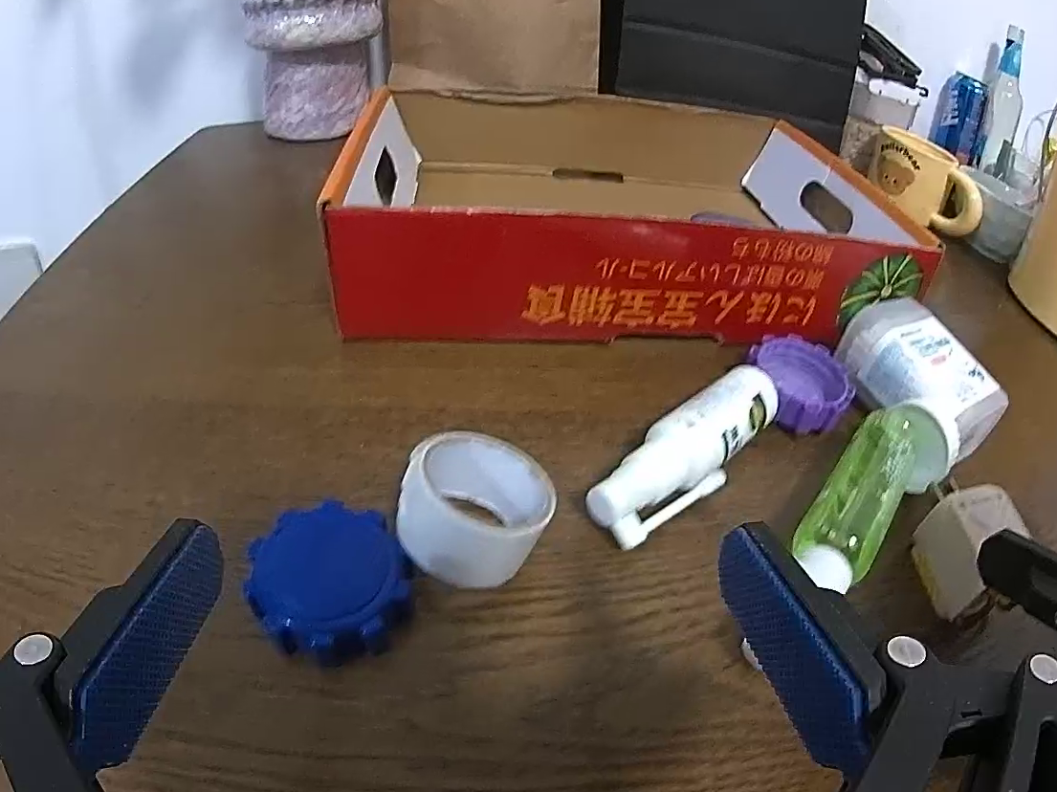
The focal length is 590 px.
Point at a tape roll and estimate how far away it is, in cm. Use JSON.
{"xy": [459, 468], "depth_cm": 18.8}
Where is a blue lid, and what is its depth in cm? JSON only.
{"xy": [326, 583], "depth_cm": 15.9}
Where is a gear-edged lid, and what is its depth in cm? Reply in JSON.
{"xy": [815, 389], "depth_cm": 23.3}
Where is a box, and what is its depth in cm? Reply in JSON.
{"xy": [474, 217], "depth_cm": 23.5}
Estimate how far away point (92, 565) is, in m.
0.171
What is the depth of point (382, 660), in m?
0.157
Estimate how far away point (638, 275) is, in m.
0.254
